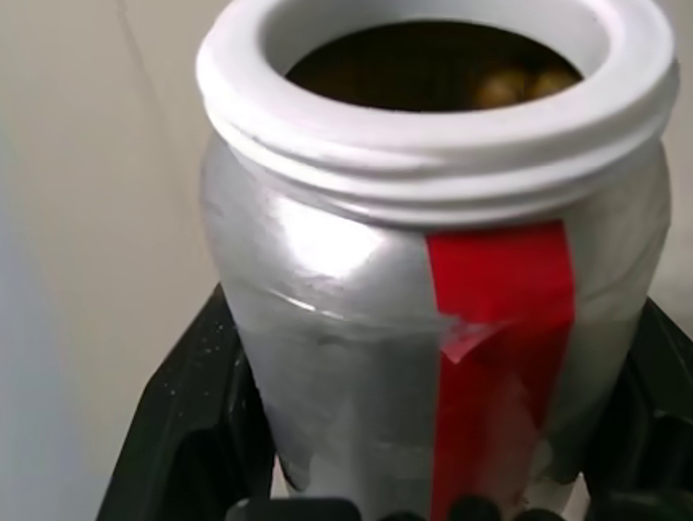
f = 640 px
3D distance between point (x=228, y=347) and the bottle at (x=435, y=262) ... 4.2 centimeters.
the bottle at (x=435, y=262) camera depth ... 5.9 centimeters.
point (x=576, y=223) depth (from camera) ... 6.0 centimeters.
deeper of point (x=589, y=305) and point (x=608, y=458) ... Point (x=608, y=458).
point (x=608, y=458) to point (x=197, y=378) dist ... 5.7 centimeters.
